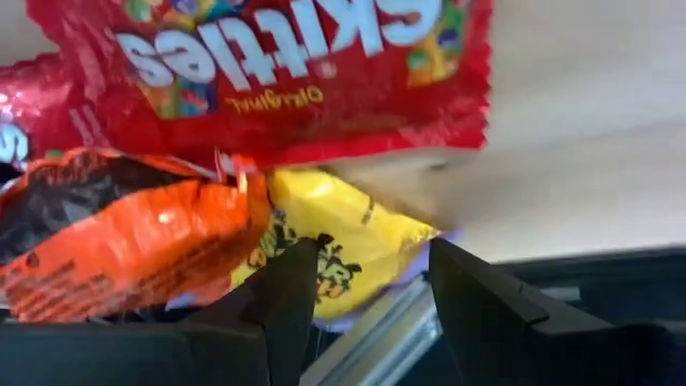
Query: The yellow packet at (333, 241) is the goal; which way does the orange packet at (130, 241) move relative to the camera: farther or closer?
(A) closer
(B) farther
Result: B
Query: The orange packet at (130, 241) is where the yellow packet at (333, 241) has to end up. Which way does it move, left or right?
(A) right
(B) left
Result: B
